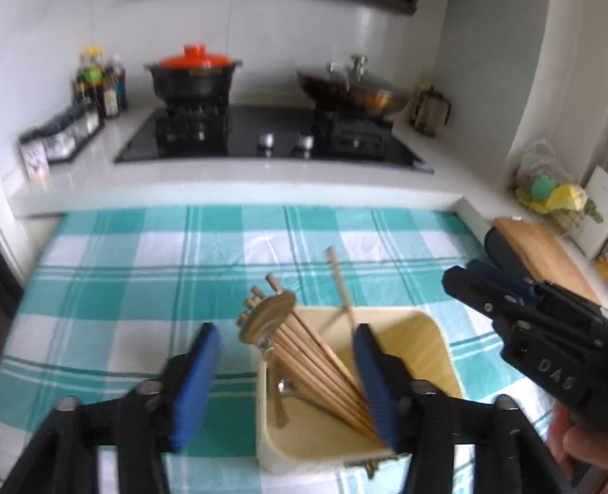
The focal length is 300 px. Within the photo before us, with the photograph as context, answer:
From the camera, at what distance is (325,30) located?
2.675 feet

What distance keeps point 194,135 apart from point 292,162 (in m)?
0.258

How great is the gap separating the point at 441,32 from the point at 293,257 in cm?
109.5

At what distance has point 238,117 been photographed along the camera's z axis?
779mm

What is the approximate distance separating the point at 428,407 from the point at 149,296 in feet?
1.267

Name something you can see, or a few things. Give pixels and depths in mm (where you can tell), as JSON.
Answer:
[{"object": "orange-lidded pot", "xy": [193, 76], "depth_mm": 559}, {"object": "cream utensil holder", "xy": [425, 359], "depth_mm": 250}, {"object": "metal spoon", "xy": [267, 320]}, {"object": "lidded wok", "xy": [353, 90]}, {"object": "teal checked tablecloth", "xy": [118, 282], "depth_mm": 369}, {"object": "wooden cutting board", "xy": [541, 252]}]

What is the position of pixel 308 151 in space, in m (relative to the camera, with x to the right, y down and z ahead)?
(0.011, -0.215, 0.647)

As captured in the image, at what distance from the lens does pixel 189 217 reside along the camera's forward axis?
0.492 m

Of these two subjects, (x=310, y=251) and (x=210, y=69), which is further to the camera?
(x=210, y=69)

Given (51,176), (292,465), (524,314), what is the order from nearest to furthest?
(524,314) → (292,465) → (51,176)

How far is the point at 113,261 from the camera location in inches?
15.59

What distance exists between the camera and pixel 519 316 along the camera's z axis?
108 millimetres

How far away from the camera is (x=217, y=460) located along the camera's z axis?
23.0cm

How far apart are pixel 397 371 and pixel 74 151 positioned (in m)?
0.769

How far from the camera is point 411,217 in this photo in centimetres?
60.8

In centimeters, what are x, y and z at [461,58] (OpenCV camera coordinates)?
(57.3, -66.9, 79.2)

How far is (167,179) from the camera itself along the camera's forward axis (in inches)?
19.32

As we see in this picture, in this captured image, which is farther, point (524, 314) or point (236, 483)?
point (236, 483)
